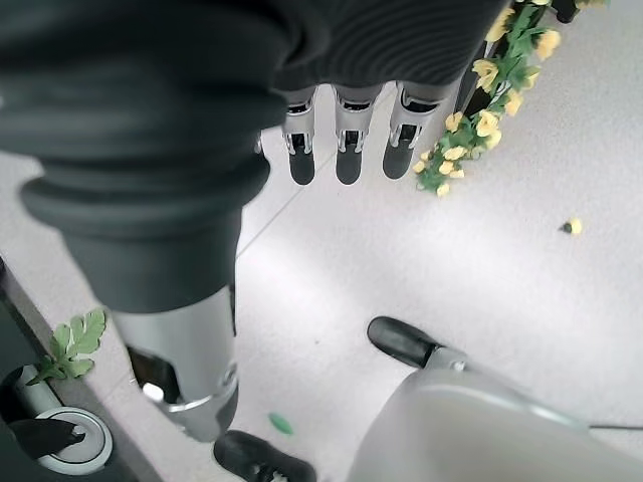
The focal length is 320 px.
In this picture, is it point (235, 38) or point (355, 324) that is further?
point (355, 324)

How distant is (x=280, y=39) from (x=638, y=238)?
29.63 inches

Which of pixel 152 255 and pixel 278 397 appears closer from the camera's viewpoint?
pixel 152 255

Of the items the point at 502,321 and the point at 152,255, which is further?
the point at 502,321

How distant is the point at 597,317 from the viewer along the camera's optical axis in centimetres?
53.1

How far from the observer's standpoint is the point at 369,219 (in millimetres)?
625

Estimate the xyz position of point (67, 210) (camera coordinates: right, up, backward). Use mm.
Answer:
(-42, 8, -56)

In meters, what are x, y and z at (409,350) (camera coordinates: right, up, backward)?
(0.181, -0.167, -0.554)

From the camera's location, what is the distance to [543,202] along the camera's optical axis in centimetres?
57.6

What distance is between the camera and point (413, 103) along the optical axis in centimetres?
13.1

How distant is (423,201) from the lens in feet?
2.01

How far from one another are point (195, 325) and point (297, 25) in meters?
0.07

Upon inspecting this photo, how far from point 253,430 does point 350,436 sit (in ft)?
0.58

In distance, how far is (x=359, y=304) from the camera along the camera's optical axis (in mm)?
599

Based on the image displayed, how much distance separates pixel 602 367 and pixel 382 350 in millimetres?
353

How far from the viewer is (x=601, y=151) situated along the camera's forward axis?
0.57 metres

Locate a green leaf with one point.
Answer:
(72, 341)

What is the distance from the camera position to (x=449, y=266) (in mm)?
585
